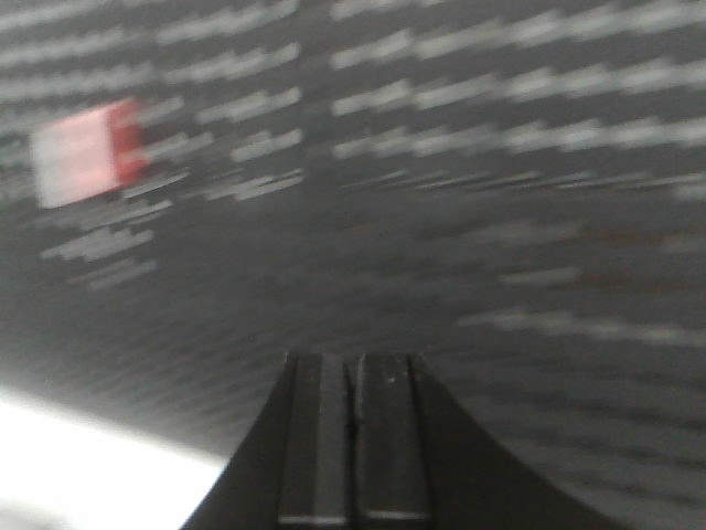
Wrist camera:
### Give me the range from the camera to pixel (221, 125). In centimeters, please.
Pixel (221, 125) sits about 22.0 centimeters away.

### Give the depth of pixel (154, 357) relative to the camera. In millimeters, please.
Depth: 300 millimeters.

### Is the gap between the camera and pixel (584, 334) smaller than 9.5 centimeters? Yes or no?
No.

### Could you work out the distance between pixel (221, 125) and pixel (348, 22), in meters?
Straight line: 0.065 meters.

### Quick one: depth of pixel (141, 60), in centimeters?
23.0 centimeters or so.

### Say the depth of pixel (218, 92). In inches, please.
Around 8.6 inches.

